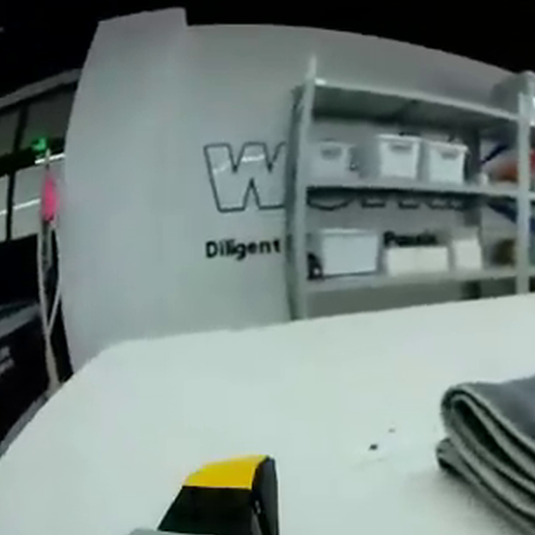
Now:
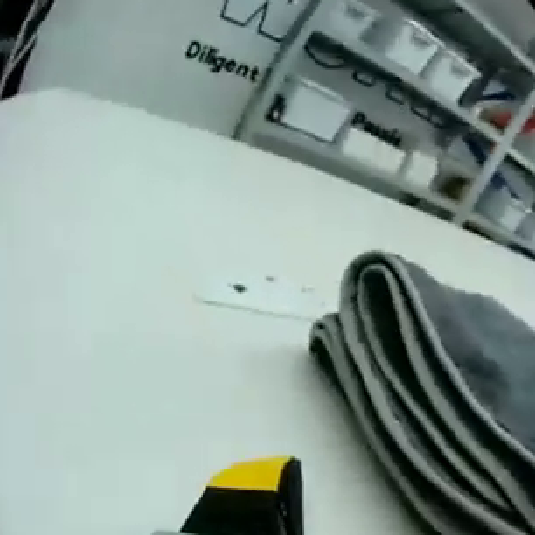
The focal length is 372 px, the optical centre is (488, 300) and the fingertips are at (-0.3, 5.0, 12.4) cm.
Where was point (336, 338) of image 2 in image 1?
[453, 453]
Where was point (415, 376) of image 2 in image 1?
[509, 457]
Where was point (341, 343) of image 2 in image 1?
[457, 455]
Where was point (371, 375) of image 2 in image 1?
[482, 468]
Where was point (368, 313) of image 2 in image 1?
[466, 428]
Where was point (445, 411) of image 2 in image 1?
out of view
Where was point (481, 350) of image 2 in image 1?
out of view
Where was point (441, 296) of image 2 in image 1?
[509, 393]
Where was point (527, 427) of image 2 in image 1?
out of view
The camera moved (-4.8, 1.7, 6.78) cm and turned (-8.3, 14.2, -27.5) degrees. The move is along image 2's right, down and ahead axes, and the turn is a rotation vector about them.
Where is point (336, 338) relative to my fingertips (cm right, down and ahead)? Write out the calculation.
Match in image 1: (453, 453)
Lens distortion: small
With the camera's turn undone = (453, 453) rotated by (8.3, -14.2, 27.5) degrees = (305, 348)
Parallax in x = 305 − 336 = -31 px
Pixels from centre = 305 − 488 = -183 px
Depth = (focal length × move right − pixels from centre × move ahead) ÷ parallax = (372 × (-4.8) − (-183) × 6.78) ÷ (-31) = (-1785.6 − (-1240.74)) ÷ (-31) = -544.86 ÷ (-31) = 17.6 cm
Right of the camera ≈ -7.7 cm
Down from the camera ≈ 1.9 cm
From the fingertips = (right, down, depth) − fingertips = (-7.7, 1.9, 17.6) − (-0.3, 5.0, 12.4) = (-7.4, -3.1, 5.2) cm
Would the fingertips close on that exact spot? no
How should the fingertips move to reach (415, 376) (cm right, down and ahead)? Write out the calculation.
Match in image 1: (509, 457)
Lens distortion: small
With the camera's turn undone = (509, 457) rotated by (8.3, -14.2, 27.5) degrees = (358, 374)
Parallax in x = 358 − 415 = -57 px
Pixels from centre = 358 − 488 = -130 px
Depth = (focal length × move right − pixels from centre × move ahead) ÷ parallax = (372 × (-4.8) − (-130) × 6.78) ÷ (-57) = (-1785.6 − (-881.4)) ÷ (-57) = -904.2 ÷ (-57) = 15.9 cm
Right of the camera = (x − centre x) × depth ÷ focal length = (415 − 488) × 15.9 ÷ 372 = -3.1 cm
Down from the camera = (y − centre y) × depth ÷ focal length = (376 − 300) × 15.9 ÷ 372 = 3.2 cm
From the fingertips = (right, down, depth) − fingertips = (-3.1, 3.2, 15.9) − (-0.3, 5.0, 12.4) = (-2.8, -1.8, 3.5) cm
Would the fingertips close on that exact spot? no
